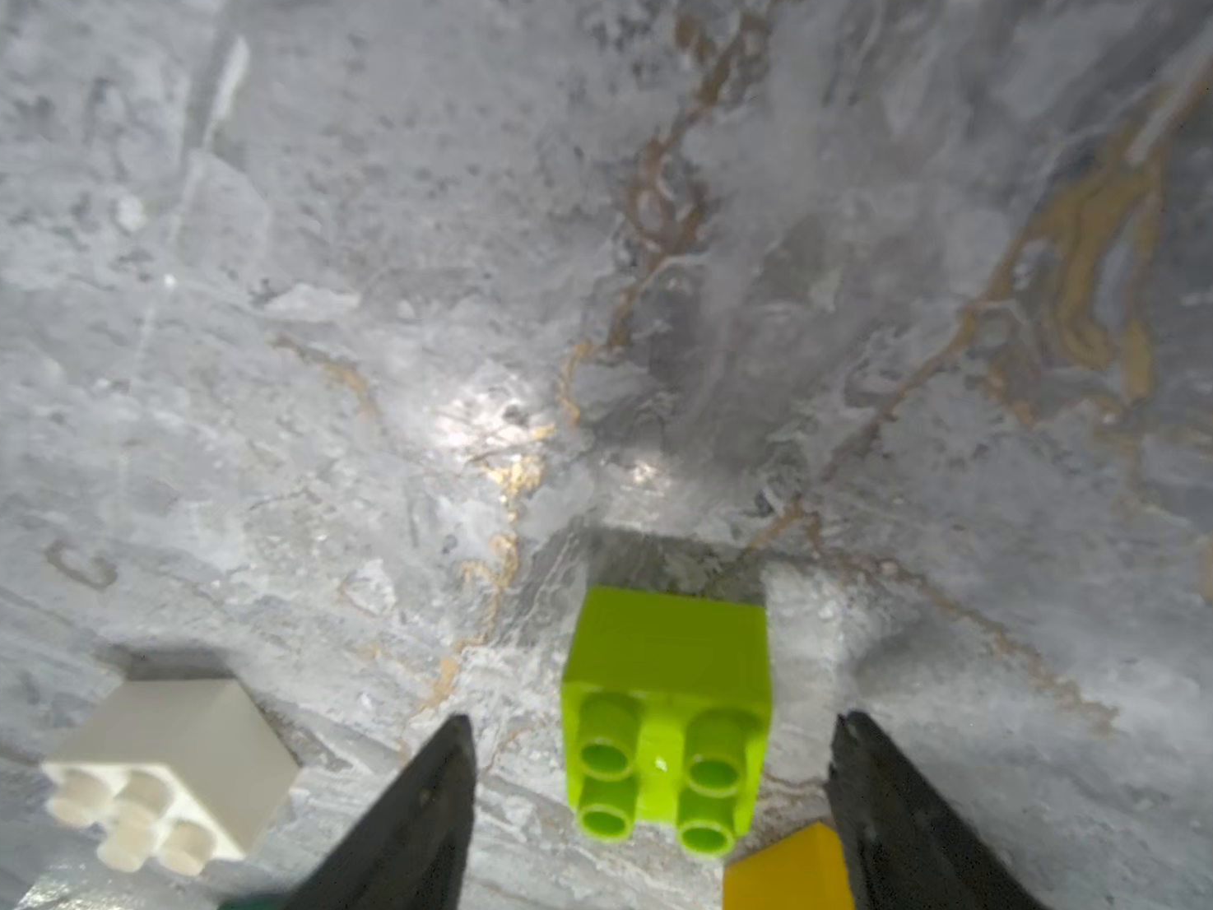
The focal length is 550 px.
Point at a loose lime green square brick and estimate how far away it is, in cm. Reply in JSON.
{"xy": [663, 692], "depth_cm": 8.0}
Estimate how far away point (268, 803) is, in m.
0.129
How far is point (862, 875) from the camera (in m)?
0.084
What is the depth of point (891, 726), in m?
0.108
